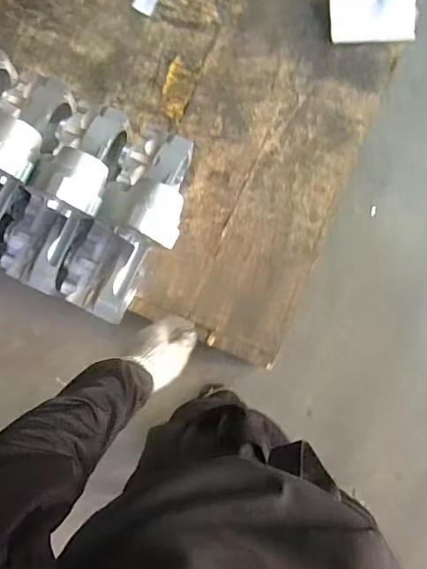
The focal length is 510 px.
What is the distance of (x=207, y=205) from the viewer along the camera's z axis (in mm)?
1383

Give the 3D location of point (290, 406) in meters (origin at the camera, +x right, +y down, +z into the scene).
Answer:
(0.211, 0.337, 1.430)

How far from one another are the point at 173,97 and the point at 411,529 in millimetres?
1344

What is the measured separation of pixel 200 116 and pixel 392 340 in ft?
2.731

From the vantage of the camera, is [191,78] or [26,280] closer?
[26,280]

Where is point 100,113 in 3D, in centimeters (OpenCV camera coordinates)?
(-27.5, -41.3, 121.8)

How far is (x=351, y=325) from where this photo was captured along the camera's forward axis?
1.495m

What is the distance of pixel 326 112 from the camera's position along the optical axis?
4.729 feet

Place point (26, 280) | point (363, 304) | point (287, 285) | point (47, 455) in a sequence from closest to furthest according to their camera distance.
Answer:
1. point (47, 455)
2. point (26, 280)
3. point (287, 285)
4. point (363, 304)

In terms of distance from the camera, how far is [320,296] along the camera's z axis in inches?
58.45

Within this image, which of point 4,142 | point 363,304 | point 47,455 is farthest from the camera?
point 363,304

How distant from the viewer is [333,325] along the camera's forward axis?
148.5cm

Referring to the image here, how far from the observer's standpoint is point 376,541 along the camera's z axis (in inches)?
14.68

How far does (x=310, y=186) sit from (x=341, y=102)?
26.9 cm

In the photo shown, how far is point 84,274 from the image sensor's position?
1.189 meters

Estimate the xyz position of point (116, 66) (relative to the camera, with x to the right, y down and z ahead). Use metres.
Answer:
(-0.263, -0.589, 1.370)

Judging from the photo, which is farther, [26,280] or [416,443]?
[416,443]

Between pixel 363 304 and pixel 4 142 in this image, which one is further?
pixel 363 304

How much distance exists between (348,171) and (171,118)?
19.58 inches

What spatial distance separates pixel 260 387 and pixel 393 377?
0.389m

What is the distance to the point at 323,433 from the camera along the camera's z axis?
1448mm

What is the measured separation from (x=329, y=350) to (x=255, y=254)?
1.193ft

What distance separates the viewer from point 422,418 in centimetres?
146.9
